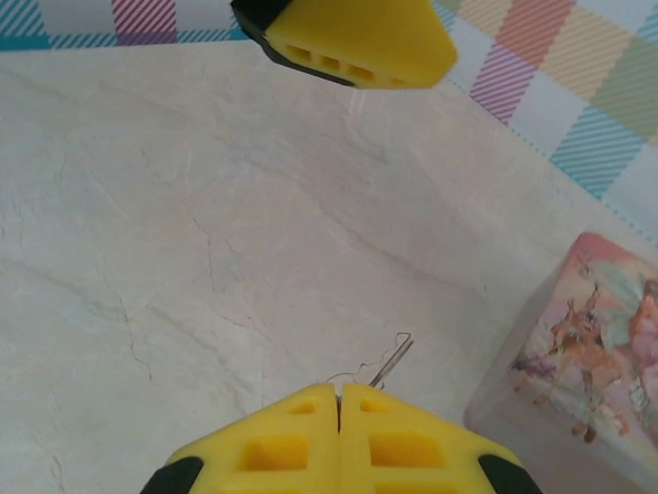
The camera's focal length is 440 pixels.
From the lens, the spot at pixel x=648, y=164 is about 514mm away.
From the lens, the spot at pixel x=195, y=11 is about 668mm away.
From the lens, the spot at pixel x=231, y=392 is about 301mm away.
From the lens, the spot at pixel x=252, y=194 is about 438mm away.
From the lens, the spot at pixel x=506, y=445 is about 296mm away.
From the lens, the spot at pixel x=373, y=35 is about 147mm away.
